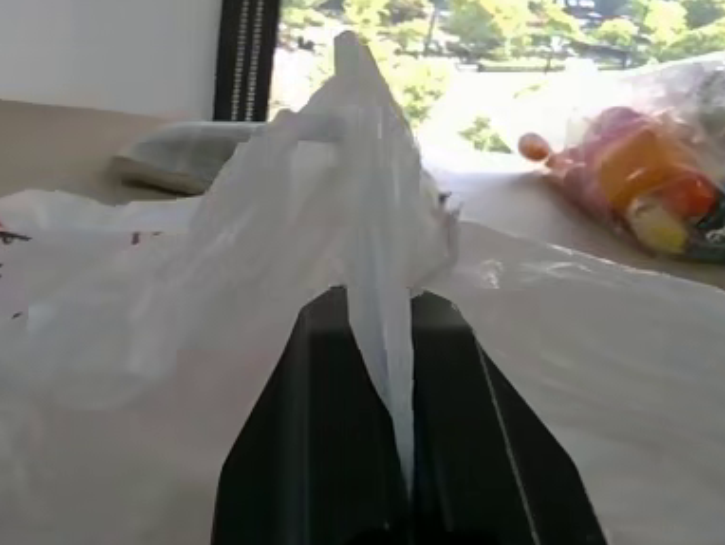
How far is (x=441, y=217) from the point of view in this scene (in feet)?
0.327

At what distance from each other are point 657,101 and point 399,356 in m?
0.525

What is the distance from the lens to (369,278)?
0.080 m

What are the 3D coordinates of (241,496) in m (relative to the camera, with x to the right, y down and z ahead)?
(-0.011, 0.019, 0.065)

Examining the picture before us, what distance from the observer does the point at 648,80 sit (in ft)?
1.840

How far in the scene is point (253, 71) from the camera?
75.4 cm

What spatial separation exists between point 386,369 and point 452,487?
1.3 cm

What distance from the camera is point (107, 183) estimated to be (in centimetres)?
43.6

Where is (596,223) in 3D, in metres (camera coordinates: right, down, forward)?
(0.165, -0.035, 0.547)

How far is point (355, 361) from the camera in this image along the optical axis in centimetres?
7.3

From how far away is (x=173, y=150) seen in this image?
0.446m

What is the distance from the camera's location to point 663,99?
1.776 ft

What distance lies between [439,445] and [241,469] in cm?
1.8

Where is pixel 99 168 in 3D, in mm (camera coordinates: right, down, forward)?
(-165, -65, 457)

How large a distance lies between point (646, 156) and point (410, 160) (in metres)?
0.463

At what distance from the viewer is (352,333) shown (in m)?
0.076
